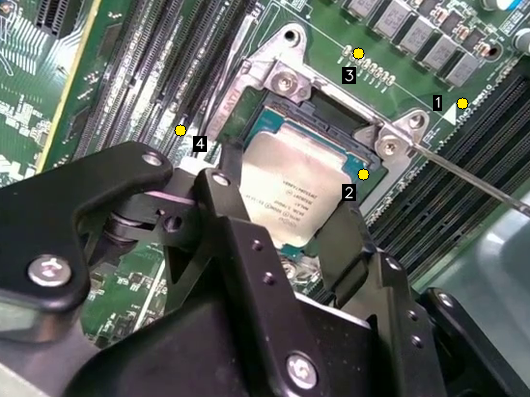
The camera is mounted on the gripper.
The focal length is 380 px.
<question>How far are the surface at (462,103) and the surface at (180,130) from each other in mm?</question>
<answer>104 mm.</answer>
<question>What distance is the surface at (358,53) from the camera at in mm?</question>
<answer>131 mm.</answer>
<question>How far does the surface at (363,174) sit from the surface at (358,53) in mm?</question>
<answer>45 mm.</answer>
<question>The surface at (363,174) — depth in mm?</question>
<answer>150 mm.</answer>
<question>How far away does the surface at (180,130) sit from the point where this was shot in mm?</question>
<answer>141 mm.</answer>
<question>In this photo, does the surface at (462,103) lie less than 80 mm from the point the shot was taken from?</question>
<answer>No.</answer>
